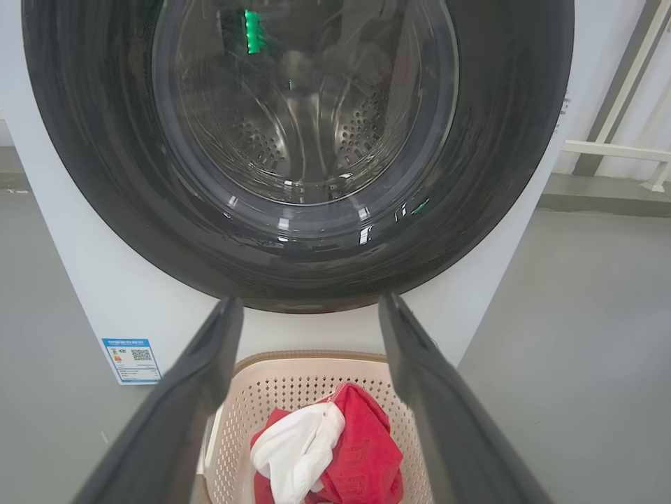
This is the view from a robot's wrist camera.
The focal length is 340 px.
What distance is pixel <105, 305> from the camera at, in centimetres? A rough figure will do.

Approximately 45 centimetres.

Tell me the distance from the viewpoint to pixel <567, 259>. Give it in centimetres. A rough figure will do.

Approximately 111 centimetres.

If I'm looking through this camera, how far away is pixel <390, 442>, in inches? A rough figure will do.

Approximately 16 inches.

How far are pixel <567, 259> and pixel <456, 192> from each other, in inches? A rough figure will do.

Approximately 37 inches.

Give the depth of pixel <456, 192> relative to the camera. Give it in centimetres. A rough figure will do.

Approximately 41 centimetres.

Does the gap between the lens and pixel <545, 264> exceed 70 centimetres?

Yep.

